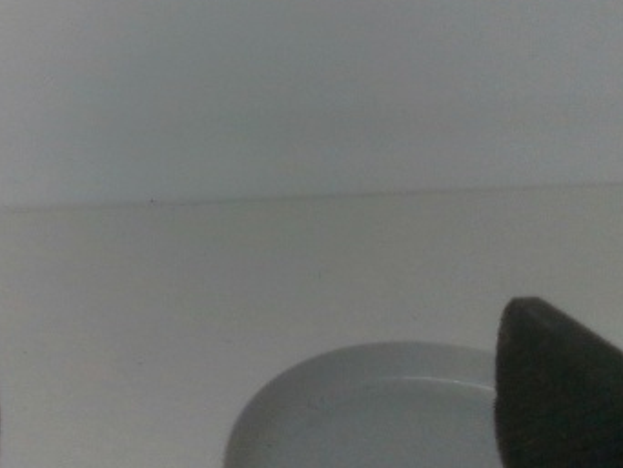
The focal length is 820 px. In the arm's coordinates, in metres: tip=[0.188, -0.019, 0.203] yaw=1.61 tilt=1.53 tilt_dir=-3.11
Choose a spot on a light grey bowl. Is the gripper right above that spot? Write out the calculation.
Light grey bowl: at (374, 416)
Where the gripper would land: below the image
Error right in the image: about 0.076 m
Error up in the image: about 0.229 m
Image right, in the arm's axes = (cos(yaw), sin(yaw)) = (cos(1.61), sin(1.61)) = (-0.039, 0.999)
Image up, in the arm's axes = (-sin(yaw), cos(yaw)) = (-0.999, -0.039)
Move = error right * image right + error up * image up = 0.076 * (-0.039, 0.999) + 0.229 * (-0.999, -0.039) = (-0.232, 0.067) m
Target = tip + move = (0.188, -0.019) + (-0.232, 0.067) = (-0.044, 0.048) m
Distance to move = sqrt((-0.232)^2 + 0.067^2) = 0.241 m
Lined up (within 0.02 m)? 0.241 >= 0.02, so no
